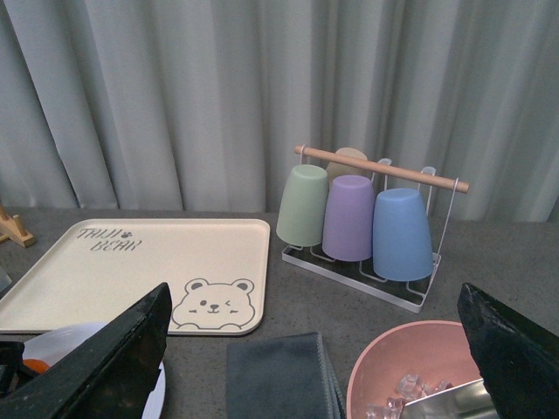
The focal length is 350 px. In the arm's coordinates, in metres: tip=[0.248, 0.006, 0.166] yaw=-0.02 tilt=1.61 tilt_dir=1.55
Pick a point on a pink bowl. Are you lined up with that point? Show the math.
Pink bowl: pixel (410, 367)
Where the gripper would land if lowered straight down: below the image
Error right in the image ~ 0.114 m
Error up in the image ~ 0.156 m
Image right, in the arm's axes = (cos(yaw), sin(yaw)) = (cos(-0.02), sin(-0.02)) = (1.000, -0.020)
Image up, in the arm's axes = (-sin(yaw), cos(yaw)) = (0.020, 1.000)
Move = error right * image right + error up * image up = 0.114 * (1.000, -0.020) + 0.156 * (0.020, 1.000) = (0.117, 0.154) m
New position = tip + move = (0.248, 0.006) + (0.117, 0.154) = (0.365, 0.160) m
Distance to move = sqrt(0.117**2 + 0.154**2) = 0.193 m
Lined up (within 0.02 m)? 0.193 >= 0.02, so no
